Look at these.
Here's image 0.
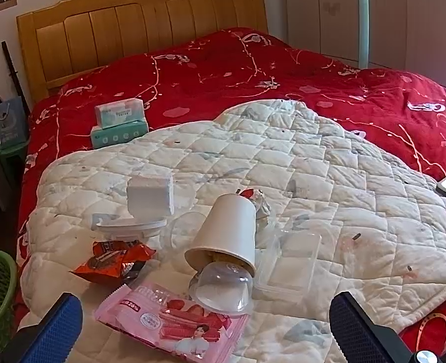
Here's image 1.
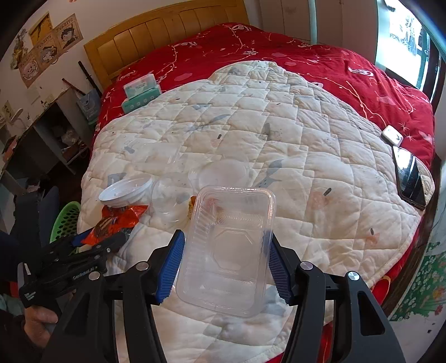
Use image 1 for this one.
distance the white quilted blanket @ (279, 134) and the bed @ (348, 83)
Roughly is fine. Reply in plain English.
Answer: roughly 49cm
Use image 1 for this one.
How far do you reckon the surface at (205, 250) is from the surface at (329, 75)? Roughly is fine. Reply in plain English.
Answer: Around 78cm, point to point.
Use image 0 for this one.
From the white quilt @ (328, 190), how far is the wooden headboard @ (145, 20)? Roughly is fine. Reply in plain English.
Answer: About 178cm, straight-line.
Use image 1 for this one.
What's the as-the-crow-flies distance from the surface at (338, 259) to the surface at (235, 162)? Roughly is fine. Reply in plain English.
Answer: It comes to 20cm.
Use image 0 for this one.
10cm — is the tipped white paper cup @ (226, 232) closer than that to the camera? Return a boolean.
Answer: False
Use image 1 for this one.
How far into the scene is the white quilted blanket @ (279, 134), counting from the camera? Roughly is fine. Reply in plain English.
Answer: Its depth is about 30cm.
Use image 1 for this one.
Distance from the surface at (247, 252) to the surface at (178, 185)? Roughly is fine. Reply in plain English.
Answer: Roughly 17cm.
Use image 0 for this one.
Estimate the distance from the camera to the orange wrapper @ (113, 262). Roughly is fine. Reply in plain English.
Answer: The orange wrapper @ (113, 262) sits about 31cm away.
